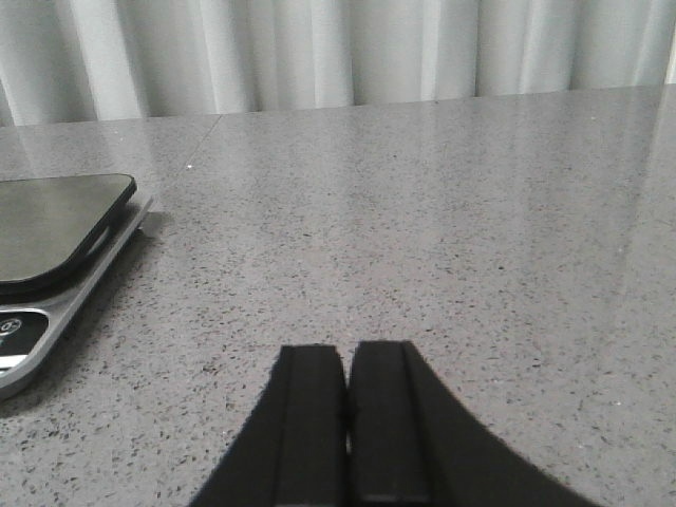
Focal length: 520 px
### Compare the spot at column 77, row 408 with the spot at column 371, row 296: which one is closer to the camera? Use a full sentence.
Measured from the camera, the closer of the spot at column 77, row 408 and the spot at column 371, row 296 is the spot at column 77, row 408.

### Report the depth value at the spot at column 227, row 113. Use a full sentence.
In this image, the depth of the spot at column 227, row 113 is roughly 68.7 centimetres.

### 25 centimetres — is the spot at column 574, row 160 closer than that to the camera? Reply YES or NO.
NO.

